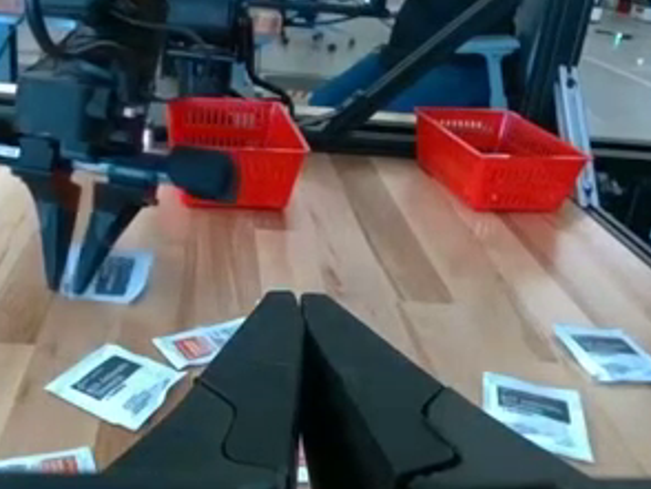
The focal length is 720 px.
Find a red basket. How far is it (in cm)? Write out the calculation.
Location: (505, 167)
Edges: (417, 156), (583, 163)
Size in the image = √((583 - 417)² + (163 - 156)²) = 166 px
Real size ≈ 16.0 cm
Depth = focal length × real size / size in the image = 720 × 16.0 / 166 = 69.4 cm
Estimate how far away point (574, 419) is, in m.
0.38
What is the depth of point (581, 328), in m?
0.47
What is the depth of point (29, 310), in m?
0.44
